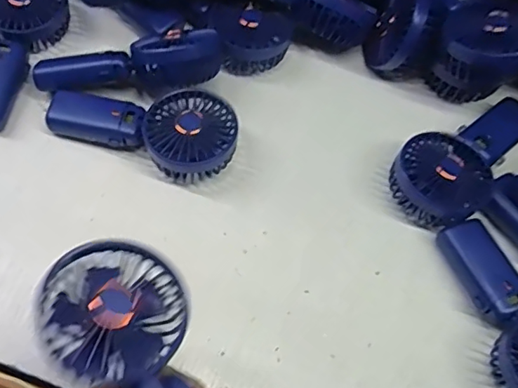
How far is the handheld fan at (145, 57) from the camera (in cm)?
50.6
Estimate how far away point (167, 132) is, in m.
0.472
